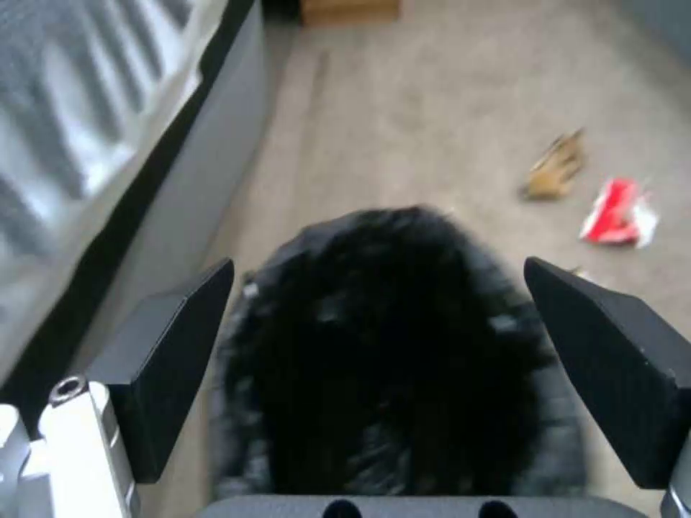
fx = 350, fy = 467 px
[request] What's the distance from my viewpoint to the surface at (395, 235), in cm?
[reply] About 33.9 cm.
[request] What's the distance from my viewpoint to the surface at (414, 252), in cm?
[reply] About 34.1 cm.
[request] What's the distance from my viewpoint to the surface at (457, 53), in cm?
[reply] About 121.2 cm.
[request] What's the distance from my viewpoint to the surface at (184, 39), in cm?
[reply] About 48.6 cm.
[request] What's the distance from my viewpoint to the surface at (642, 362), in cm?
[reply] About 8.3 cm.
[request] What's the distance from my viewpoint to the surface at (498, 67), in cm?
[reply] About 112.3 cm.
